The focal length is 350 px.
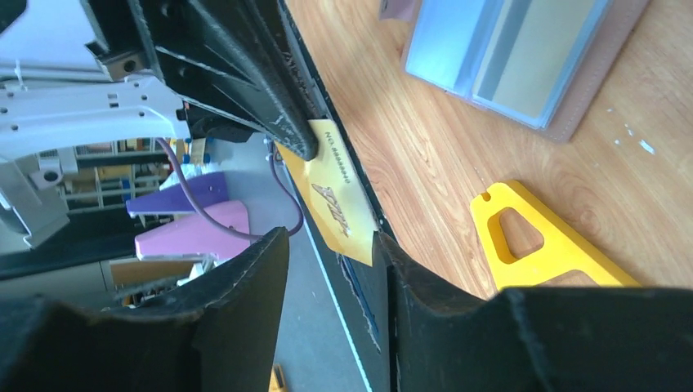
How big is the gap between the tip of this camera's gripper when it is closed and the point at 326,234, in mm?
44

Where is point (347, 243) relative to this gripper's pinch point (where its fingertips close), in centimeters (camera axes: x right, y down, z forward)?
(0.8, 0.8, 3.7)

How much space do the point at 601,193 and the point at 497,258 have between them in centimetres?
7.6

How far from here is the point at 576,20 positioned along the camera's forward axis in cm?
19.3

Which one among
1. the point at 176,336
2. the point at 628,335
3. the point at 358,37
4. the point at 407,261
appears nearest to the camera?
the point at 628,335

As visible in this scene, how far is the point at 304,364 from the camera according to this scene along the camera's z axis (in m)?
0.581

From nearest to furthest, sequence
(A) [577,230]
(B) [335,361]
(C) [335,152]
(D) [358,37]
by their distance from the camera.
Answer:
(C) [335,152] → (A) [577,230] → (D) [358,37] → (B) [335,361]

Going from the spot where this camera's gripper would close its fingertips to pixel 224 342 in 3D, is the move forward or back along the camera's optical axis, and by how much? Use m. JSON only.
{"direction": "back", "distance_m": 0.076}

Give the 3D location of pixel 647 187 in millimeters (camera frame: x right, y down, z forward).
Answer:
(162, -4, 184)

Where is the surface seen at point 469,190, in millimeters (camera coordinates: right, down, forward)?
(100, -3, 276)

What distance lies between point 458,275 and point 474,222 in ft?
0.168

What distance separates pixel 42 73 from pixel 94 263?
410.8 centimetres

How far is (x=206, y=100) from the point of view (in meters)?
0.166

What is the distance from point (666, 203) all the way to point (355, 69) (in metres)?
0.283

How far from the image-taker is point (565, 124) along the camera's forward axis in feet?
0.682

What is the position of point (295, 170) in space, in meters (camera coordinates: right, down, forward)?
(-0.024, -0.012, 0.176)

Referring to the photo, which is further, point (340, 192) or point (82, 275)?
point (82, 275)

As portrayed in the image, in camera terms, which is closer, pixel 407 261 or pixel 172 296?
pixel 172 296

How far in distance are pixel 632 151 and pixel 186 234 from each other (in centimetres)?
64.5

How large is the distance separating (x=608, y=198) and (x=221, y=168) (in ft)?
2.536

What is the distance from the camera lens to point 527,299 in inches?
1.31

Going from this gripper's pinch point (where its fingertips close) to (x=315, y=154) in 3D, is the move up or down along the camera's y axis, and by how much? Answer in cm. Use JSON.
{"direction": "up", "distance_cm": 3.5}

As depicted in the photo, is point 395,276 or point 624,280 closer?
point 395,276

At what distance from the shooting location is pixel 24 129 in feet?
1.101

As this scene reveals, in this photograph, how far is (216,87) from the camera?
6.58 inches

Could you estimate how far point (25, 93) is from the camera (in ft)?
1.128

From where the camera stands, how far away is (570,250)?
0.206m
